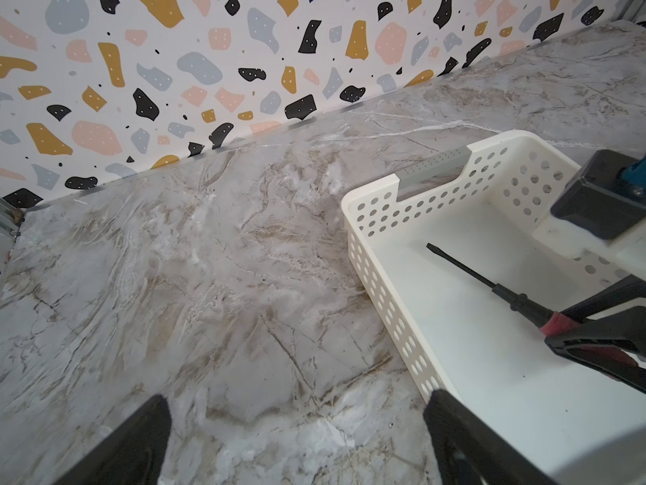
Input: The point at [340, 52] nearer to the lens than the screwdriver seen at [519, 303]?
Output: nope
Input: Straight-line distance, the screwdriver seen at [519, 303] to the point at [310, 99] (centimeters)?
Output: 42.1 cm
Input: Give the depth of the point at [310, 99] relative to the camera. Measure in centimeters.
Output: 49.1 cm
Input: I want the one farther from the camera, the point at [406, 441] or the point at [361, 317].
Output: the point at [361, 317]
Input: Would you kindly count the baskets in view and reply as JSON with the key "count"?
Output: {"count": 1}
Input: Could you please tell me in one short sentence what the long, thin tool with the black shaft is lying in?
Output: The tool is lying in the white basket.
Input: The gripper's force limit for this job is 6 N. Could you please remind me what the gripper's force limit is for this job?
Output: It is 6 N.
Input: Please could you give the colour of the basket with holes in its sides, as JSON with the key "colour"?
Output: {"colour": "white"}
